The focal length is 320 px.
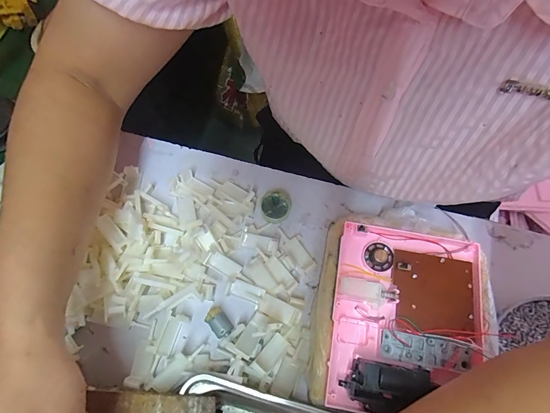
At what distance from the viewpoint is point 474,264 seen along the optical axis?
31.1 centimetres

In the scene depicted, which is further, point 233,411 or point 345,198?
point 345,198

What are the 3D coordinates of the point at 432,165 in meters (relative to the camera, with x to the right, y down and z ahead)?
(0.136, -0.035, 0.279)

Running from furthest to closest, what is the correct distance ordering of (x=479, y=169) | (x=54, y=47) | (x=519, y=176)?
(x=54, y=47) > (x=479, y=169) > (x=519, y=176)

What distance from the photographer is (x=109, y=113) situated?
0.299m

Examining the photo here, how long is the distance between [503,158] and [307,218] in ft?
0.635

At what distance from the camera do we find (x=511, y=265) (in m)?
0.350

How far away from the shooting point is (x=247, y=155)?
1.180 m

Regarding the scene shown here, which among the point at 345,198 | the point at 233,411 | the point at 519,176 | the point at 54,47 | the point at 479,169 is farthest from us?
the point at 345,198

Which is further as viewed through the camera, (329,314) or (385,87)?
(329,314)

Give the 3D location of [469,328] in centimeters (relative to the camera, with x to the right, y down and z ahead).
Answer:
(17.3, 10.8, 28.7)

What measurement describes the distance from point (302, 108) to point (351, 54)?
0.057 meters

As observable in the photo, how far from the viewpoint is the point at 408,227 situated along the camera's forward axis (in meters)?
0.326

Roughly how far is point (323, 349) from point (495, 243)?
0.231 metres

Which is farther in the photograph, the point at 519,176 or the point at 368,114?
the point at 368,114

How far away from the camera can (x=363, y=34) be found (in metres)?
0.243

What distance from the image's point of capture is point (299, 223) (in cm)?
36.6

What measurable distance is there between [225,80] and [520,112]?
1.060 m

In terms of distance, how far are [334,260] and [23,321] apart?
240mm

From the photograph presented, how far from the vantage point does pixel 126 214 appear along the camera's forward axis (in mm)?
342

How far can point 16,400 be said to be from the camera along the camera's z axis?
182mm

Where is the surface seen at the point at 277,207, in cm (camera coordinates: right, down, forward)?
(0.2, 0.1, 35.6)

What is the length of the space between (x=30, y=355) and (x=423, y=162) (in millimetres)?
319
